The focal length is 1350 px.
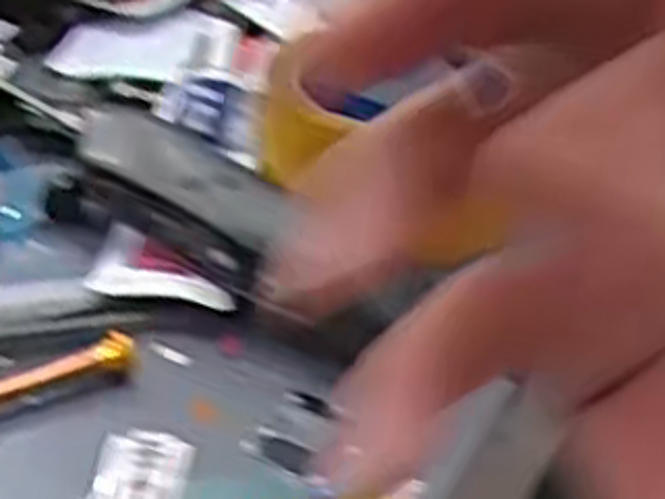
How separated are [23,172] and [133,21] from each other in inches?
4.22

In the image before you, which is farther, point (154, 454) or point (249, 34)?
point (249, 34)

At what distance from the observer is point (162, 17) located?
1.854ft

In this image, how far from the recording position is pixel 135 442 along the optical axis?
1.222 ft

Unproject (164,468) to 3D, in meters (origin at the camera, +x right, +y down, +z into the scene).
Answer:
(-0.046, 0.060, 0.366)

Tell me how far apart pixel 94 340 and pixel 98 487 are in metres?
0.057

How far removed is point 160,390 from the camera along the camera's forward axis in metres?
0.394

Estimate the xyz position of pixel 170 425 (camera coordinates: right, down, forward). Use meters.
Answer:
(-0.046, 0.050, 0.379)

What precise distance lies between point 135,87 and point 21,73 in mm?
47

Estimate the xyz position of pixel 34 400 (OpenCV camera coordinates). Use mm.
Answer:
(-86, 43, 380)

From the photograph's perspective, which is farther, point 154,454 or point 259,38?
point 259,38

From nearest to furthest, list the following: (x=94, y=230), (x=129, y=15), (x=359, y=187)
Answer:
(x=359, y=187) < (x=94, y=230) < (x=129, y=15)

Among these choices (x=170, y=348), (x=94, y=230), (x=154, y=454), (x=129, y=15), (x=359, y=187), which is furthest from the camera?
(x=129, y=15)

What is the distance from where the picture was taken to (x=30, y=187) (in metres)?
0.473

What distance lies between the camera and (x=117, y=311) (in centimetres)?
41.2

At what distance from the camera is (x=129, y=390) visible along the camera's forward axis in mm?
391

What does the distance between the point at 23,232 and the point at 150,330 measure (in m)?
0.073

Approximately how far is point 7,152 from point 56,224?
0.192 feet

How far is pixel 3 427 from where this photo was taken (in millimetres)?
370

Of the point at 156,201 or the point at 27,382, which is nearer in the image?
the point at 27,382

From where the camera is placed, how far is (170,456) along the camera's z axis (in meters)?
0.369

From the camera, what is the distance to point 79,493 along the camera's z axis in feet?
1.158

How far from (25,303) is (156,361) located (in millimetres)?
47
